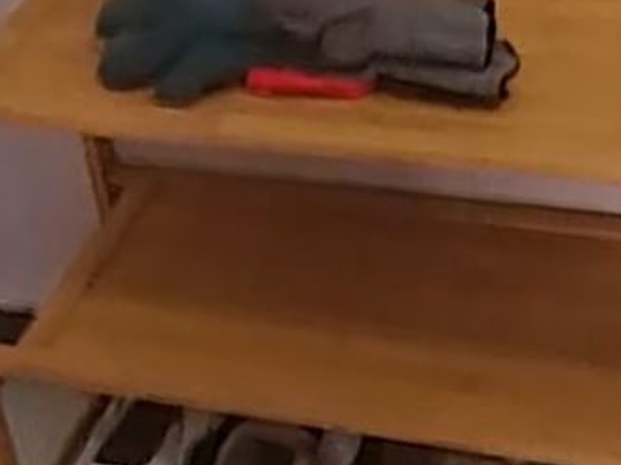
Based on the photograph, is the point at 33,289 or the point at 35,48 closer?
the point at 35,48

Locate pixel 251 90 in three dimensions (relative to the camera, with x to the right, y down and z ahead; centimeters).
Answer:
(-3.1, -7.5, 71.2)

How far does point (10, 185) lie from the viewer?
37.98 inches

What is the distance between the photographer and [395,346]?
2.719 feet

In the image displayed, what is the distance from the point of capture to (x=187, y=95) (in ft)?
2.345

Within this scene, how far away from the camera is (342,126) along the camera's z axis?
674 millimetres

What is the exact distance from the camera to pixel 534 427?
75.7 cm

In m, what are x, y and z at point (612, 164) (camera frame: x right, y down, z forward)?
(0.141, -0.032, 0.626)

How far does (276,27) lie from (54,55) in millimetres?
132

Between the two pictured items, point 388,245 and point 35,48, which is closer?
point 35,48

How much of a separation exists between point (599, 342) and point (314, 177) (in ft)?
0.804

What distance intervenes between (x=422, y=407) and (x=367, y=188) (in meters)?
0.213

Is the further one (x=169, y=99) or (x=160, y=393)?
(x=160, y=393)

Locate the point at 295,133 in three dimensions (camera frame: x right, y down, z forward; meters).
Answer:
(-0.008, -0.050, 0.679)

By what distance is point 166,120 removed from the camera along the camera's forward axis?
2.281 ft

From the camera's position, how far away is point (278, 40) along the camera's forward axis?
2.306 feet

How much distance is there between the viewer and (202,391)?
2.701 ft

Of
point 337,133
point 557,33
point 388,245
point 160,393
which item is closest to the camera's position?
point 337,133

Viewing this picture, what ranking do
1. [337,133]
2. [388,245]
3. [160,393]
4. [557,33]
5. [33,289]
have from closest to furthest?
[337,133]
[557,33]
[160,393]
[388,245]
[33,289]

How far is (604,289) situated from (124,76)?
33.7 cm

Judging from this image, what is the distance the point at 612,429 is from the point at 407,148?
0.216 metres

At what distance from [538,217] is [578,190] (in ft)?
0.130

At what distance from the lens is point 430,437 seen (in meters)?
0.765
